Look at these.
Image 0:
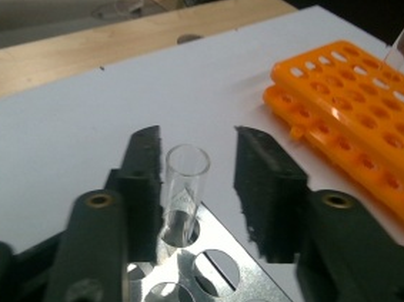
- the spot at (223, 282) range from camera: 12.0 centimetres.
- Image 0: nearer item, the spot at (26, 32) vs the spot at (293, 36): The spot at (293, 36).
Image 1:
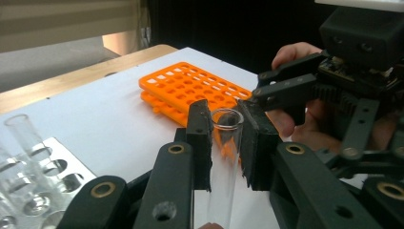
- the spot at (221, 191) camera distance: 9.5 centimetres.
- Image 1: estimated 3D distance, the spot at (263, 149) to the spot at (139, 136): 26.7 centimetres.
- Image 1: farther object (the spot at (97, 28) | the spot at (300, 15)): The spot at (97, 28).
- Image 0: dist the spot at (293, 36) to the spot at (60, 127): 33.6 centimetres.
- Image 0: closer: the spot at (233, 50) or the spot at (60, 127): The spot at (60, 127).
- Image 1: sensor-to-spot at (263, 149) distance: 8.1 centimetres.
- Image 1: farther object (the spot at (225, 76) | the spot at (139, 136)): The spot at (225, 76).
